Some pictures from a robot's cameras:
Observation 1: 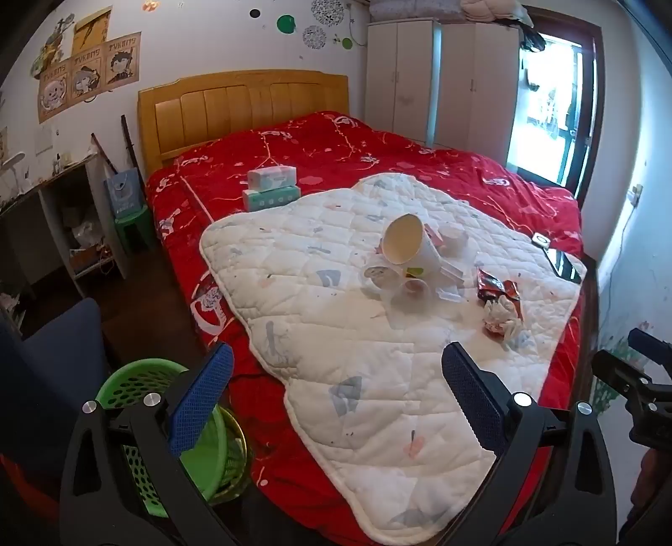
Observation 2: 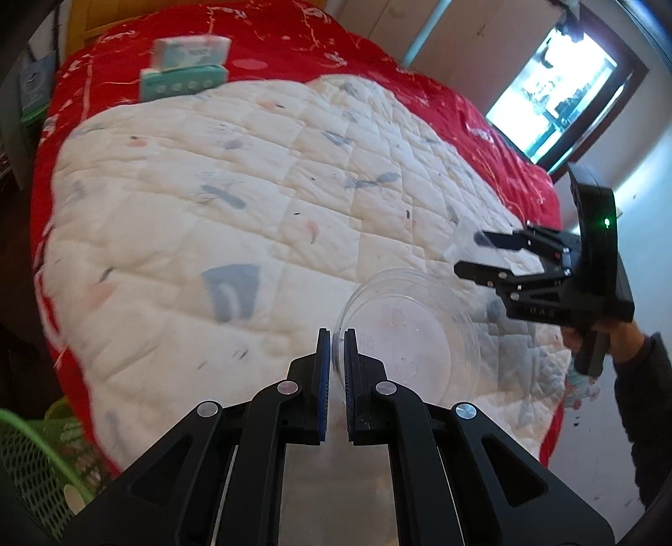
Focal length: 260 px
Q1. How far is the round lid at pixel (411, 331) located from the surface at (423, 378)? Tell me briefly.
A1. Just about 31 millimetres.

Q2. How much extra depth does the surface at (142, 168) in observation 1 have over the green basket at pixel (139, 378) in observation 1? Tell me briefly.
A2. Close to 975 millimetres.

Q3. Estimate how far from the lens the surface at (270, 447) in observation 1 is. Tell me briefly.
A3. Approximately 271 millimetres.

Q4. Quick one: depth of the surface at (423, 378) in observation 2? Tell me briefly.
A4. About 141 millimetres from the camera.

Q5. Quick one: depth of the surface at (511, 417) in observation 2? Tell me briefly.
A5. Depth: 200 millimetres.

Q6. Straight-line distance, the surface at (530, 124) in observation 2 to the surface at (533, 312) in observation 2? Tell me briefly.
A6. I'd say 2576 millimetres.

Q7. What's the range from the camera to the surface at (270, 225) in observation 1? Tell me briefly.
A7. It's roughly 568 millimetres from the lens.

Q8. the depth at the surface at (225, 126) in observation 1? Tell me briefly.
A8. It's 1493 millimetres away.

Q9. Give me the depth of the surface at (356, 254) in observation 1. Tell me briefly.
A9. 491 millimetres.

